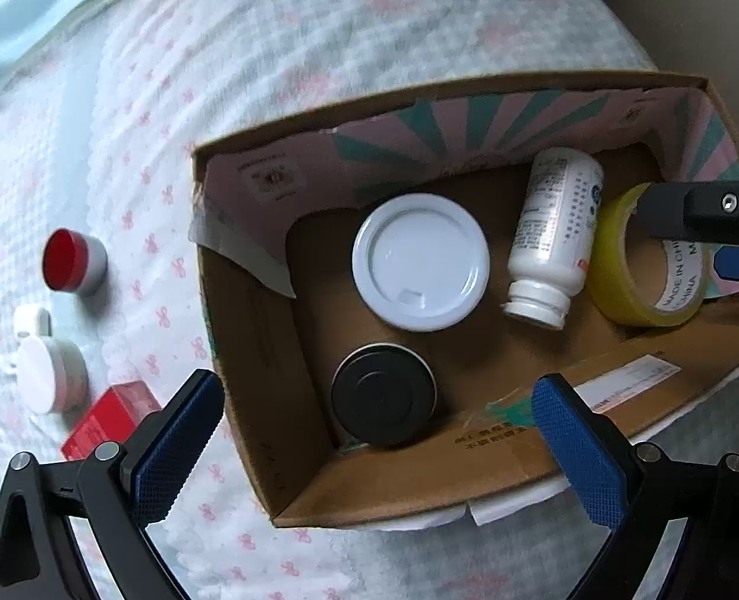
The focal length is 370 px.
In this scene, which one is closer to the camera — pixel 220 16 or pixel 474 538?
pixel 474 538

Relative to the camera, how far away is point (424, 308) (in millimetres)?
175

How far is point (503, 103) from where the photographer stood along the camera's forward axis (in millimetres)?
150

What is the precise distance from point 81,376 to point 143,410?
9.0cm

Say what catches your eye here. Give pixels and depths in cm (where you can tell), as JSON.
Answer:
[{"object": "white-lidded jar", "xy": [420, 262], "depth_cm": 17.7}, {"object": "black-lidded jar", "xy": [384, 401], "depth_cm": 17.9}, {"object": "white flip-cap jar", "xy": [50, 373]}, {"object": "white bottle", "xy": [555, 231], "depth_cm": 18.3}, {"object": "yellow tape roll", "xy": [618, 275], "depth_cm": 18.1}, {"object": "red-topped small jar", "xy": [74, 262], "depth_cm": 22.0}]

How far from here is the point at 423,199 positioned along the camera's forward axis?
7.02 inches

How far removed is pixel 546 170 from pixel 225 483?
30.3cm

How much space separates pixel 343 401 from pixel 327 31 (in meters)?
0.29

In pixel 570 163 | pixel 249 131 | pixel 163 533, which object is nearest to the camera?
pixel 249 131

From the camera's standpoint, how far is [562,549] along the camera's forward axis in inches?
7.77

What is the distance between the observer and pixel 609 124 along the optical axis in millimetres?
173

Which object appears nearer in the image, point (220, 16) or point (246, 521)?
point (246, 521)

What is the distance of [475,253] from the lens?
177 millimetres

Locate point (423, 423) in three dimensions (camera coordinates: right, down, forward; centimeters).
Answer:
(2.7, 6.3, 17.7)

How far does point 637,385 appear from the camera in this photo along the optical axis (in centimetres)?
14.7

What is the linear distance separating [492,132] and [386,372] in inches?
5.50

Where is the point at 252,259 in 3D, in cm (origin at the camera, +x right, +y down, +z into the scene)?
(-5.9, -2.0, 17.7)

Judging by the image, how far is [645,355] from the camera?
171 millimetres
